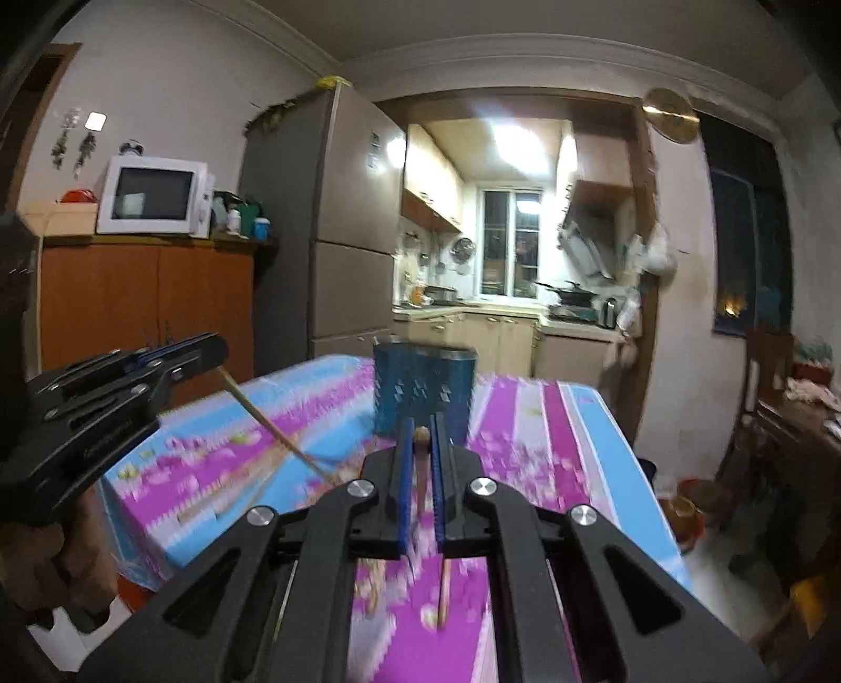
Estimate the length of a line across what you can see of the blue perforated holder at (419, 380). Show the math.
Actual size ≈ 13.6 cm
Edge pixels: (374, 384), (471, 396)
Size in the image = √((471 - 374)² + (396 - 384)²) = 98 px
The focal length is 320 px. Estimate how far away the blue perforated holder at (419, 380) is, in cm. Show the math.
Depth = focal length × actual size / size in the image = 320 × 13.6 / 98 = 44.4 cm
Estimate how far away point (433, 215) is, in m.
2.848
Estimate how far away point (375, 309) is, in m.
1.417
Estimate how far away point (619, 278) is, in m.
1.891
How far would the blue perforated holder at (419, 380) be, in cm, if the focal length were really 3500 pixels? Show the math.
Depth = focal length × actual size / size in the image = 3500 × 13.6 / 98 = 485.7 cm
